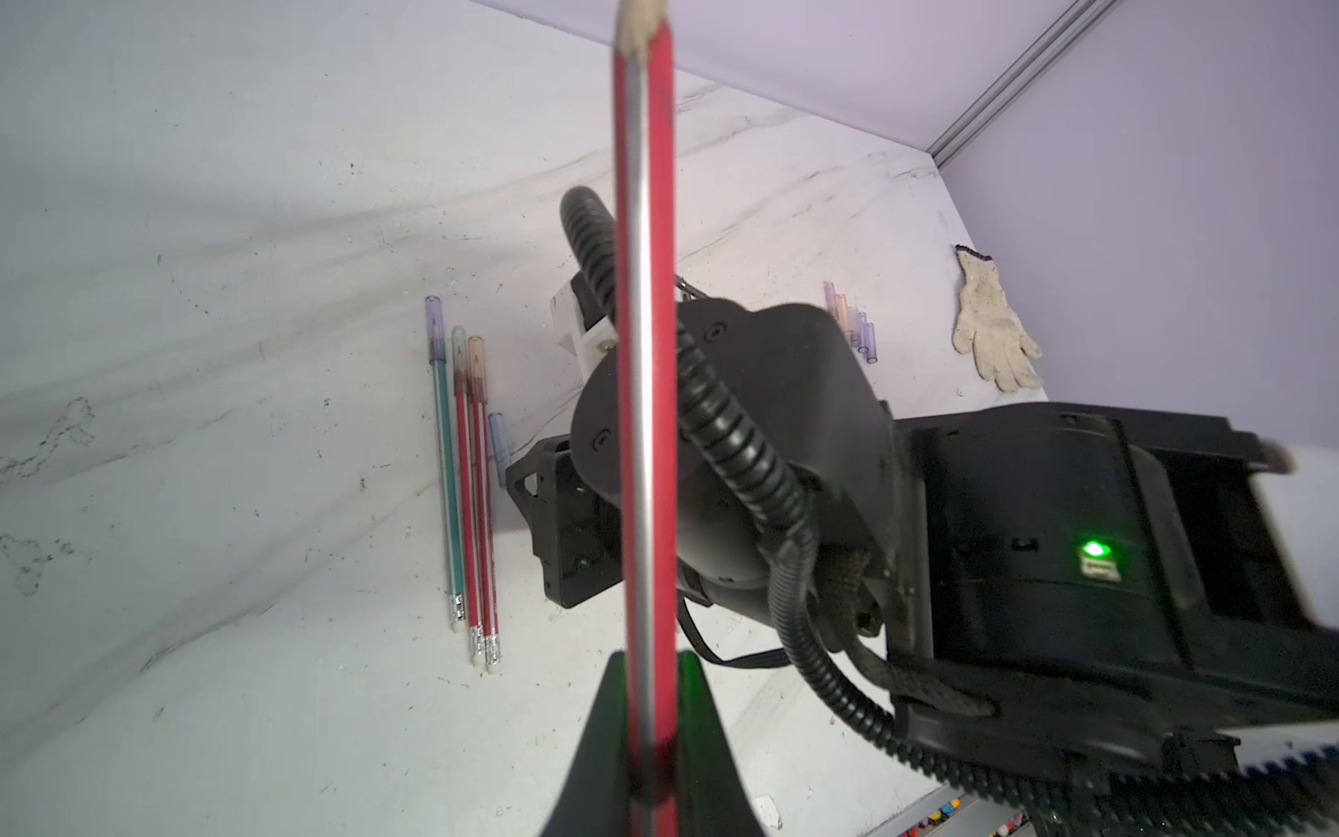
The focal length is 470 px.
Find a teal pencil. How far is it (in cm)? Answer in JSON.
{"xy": [439, 358], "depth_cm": 31.4}
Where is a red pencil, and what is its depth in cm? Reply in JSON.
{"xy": [644, 50], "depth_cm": 4.9}
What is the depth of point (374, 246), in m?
0.329
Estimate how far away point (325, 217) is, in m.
0.323
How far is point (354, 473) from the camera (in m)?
0.274
